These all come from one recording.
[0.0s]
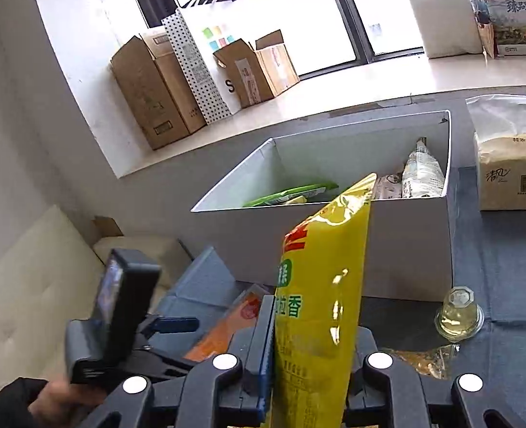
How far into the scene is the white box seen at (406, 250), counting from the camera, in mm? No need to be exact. I'd estimate 227 mm.
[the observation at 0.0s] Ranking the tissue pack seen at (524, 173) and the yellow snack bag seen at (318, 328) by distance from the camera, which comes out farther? Looks like the tissue pack.
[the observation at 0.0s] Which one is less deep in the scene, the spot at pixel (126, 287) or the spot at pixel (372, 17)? Pretty sure it's the spot at pixel (126, 287).
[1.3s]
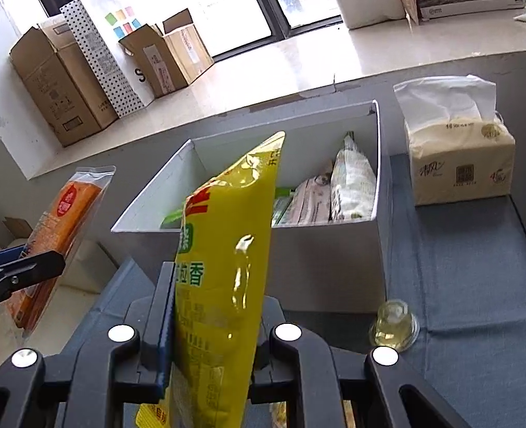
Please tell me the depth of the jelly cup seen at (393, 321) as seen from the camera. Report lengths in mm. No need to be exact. The jelly cup seen at (393, 321) sits about 244 mm away.
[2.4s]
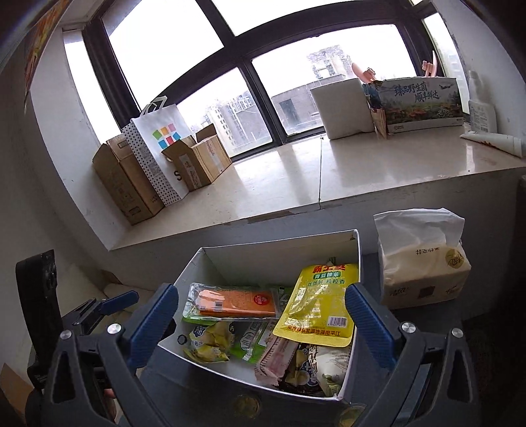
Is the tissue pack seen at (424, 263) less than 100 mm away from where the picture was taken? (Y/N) N.
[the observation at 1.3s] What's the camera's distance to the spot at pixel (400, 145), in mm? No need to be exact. Depth: 453 mm.
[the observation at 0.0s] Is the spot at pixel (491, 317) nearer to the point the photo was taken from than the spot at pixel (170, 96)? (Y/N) Y.
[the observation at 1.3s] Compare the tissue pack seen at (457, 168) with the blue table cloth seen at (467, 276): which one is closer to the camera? The blue table cloth is closer.
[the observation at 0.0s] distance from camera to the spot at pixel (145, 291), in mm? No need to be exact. The depth is 209 mm.
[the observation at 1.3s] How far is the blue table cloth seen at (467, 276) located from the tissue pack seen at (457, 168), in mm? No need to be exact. They're about 119 mm apart.
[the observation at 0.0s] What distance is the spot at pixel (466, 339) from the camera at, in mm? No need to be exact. I'd say 195 mm.
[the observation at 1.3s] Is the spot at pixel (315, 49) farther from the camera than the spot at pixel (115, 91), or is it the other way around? the spot at pixel (115, 91)
